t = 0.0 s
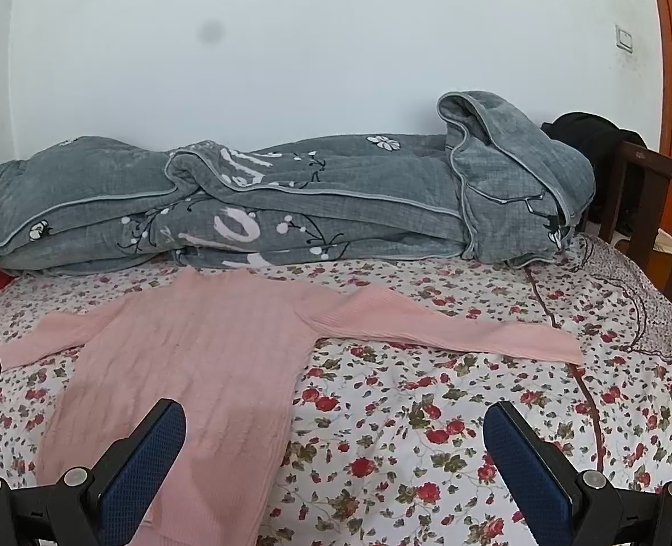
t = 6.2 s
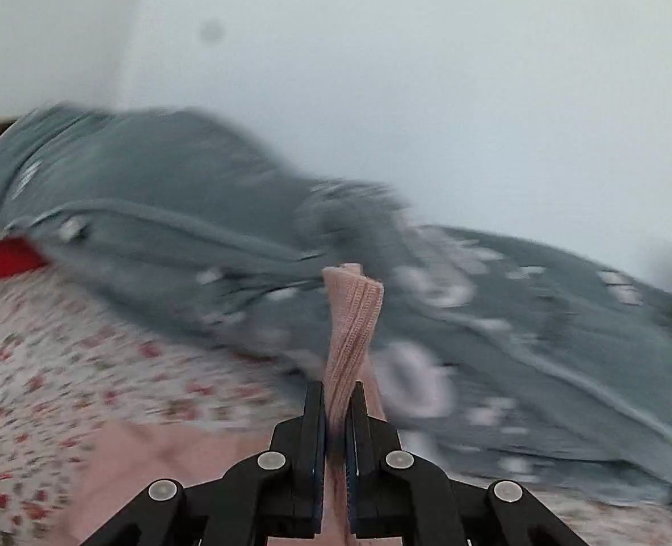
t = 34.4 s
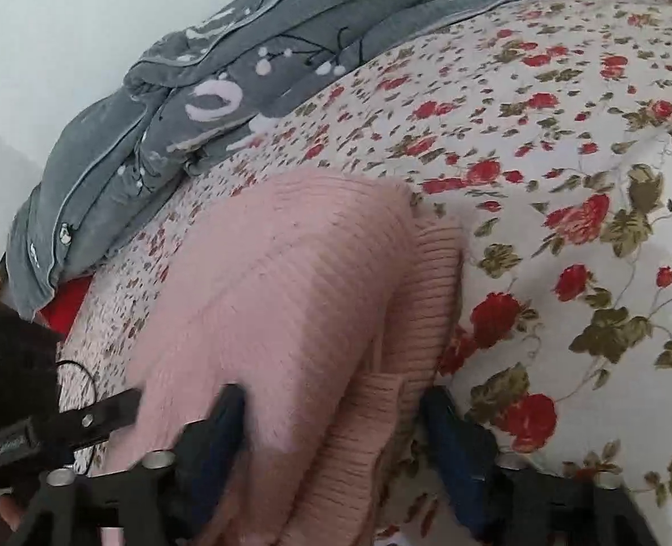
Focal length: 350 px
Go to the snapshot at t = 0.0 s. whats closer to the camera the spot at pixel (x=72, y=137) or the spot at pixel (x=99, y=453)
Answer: the spot at pixel (x=99, y=453)
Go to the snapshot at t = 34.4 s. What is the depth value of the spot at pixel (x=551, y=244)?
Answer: 10.9 cm
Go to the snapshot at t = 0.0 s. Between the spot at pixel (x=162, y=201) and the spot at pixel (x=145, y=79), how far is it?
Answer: 48.7 cm
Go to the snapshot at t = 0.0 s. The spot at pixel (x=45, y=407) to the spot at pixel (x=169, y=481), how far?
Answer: 24.4 cm
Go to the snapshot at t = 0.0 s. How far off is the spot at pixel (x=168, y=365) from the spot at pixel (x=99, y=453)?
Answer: 15.5 cm
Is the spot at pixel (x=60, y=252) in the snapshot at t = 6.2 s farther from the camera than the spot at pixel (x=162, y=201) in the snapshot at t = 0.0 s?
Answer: no
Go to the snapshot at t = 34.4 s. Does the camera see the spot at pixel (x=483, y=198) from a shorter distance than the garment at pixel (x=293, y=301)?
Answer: no
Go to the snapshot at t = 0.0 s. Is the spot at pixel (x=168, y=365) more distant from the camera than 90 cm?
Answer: no
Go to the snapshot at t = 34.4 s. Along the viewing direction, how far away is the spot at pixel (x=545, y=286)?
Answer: 10.1 cm
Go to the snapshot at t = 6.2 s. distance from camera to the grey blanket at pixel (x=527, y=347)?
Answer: 32.4 cm
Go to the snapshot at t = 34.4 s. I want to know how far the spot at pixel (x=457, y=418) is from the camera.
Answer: 8.7 cm
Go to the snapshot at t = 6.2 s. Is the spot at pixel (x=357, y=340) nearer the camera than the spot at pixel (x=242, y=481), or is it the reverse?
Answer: the spot at pixel (x=242, y=481)
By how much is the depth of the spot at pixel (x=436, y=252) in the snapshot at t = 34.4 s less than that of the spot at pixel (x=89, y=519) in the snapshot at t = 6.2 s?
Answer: 5.5 cm
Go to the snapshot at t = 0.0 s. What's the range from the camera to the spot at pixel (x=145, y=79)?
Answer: 81.5 cm
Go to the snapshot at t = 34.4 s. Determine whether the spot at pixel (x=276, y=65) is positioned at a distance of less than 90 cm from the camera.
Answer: yes
